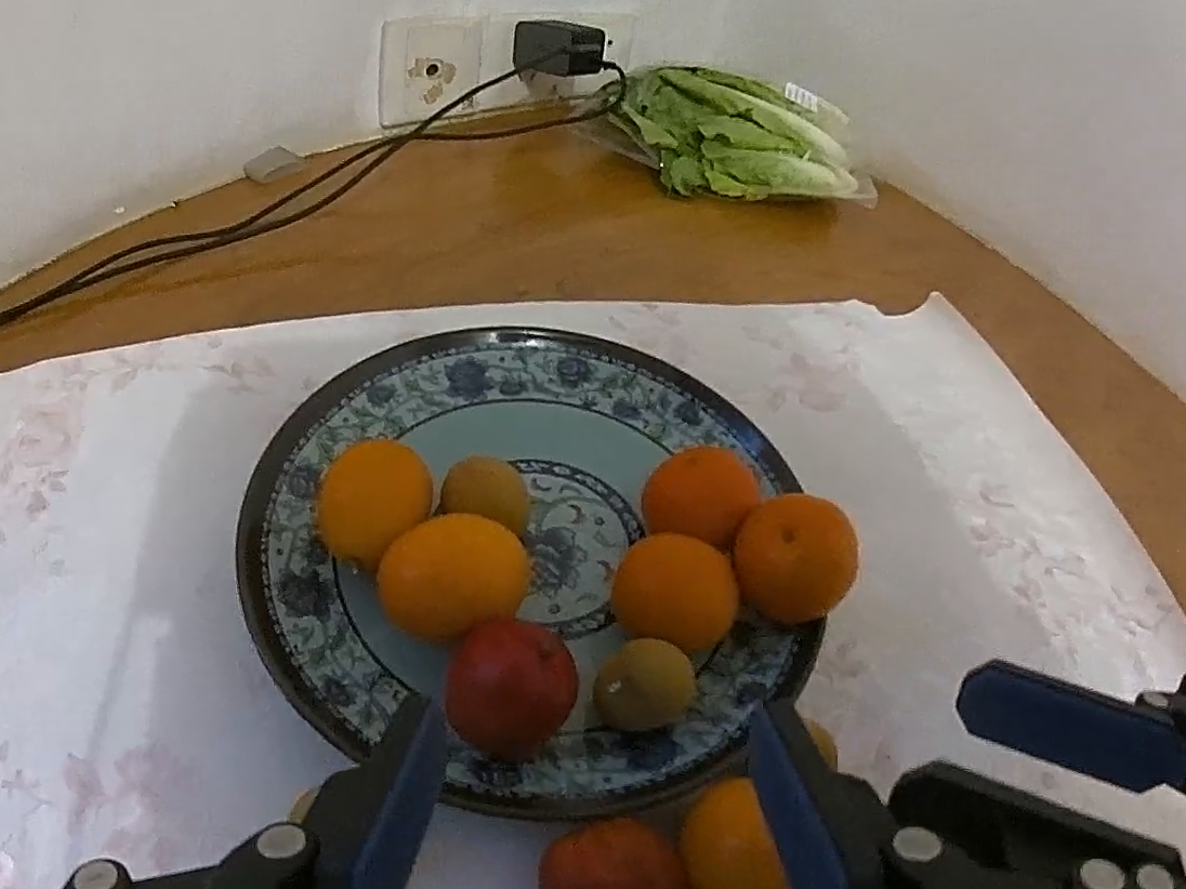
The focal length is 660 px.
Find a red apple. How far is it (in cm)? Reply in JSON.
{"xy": [510, 674], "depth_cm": 14.4}
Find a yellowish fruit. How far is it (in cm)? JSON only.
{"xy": [491, 489], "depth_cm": 18.1}
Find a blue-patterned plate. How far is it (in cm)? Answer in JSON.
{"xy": [581, 410], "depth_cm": 23.8}
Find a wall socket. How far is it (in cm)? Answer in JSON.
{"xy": [432, 58], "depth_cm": 39.0}
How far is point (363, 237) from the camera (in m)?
0.321
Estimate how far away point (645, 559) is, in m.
0.171
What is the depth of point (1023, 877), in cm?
6.8
